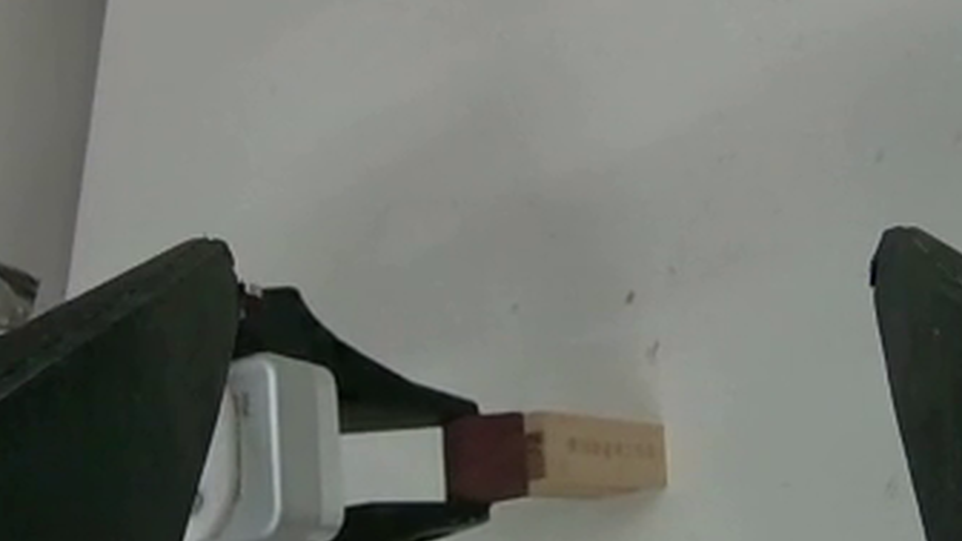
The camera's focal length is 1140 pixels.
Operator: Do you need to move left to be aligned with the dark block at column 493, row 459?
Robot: Yes.
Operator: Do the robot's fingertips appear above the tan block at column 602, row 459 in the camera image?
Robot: Yes.
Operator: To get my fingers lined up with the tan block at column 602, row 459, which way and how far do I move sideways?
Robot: 0.010 m to the right.
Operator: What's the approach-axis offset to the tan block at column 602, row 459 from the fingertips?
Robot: 0.096 m.
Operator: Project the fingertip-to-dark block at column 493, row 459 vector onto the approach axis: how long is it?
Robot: 0.083 m.
